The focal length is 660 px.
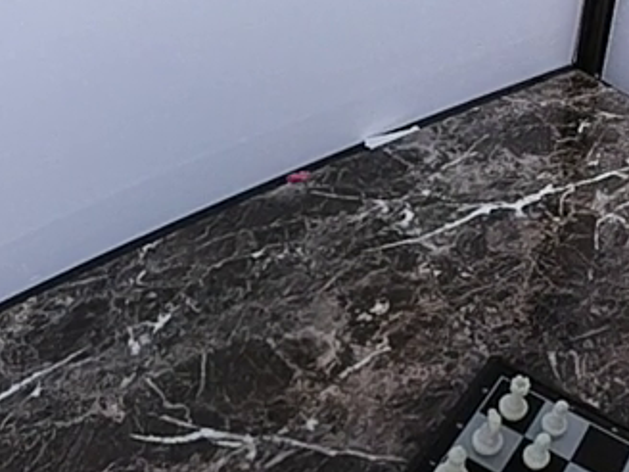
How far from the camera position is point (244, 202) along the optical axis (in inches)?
22.53

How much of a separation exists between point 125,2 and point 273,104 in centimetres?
17.2

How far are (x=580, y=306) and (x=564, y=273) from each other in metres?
0.035

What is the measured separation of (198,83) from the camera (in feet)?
1.720

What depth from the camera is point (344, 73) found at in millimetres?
610

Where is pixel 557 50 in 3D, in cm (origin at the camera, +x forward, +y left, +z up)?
(78.1, -30.7, 23.9)

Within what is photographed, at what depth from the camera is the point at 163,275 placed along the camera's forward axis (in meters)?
0.506

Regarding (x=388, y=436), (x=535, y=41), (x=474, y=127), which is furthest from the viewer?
(x=535, y=41)

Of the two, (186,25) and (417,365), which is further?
(186,25)

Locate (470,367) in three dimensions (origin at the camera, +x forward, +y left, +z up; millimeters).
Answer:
(425, -105, -86)

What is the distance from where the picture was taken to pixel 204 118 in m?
0.546

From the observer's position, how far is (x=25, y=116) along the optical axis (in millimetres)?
451

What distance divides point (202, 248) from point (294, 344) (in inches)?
5.11

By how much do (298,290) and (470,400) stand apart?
16.0cm

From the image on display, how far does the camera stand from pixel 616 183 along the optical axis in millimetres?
578

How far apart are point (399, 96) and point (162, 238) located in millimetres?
289

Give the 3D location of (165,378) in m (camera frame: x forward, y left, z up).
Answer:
(0.429, 0.100, -0.095)

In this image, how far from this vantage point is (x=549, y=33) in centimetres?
75.4

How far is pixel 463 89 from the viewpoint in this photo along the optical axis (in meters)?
0.719

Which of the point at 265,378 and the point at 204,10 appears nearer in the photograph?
the point at 265,378

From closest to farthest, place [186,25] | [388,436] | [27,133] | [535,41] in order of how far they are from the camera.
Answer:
[388,436] < [27,133] < [186,25] < [535,41]

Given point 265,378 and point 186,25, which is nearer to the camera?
point 265,378

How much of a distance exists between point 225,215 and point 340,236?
102mm
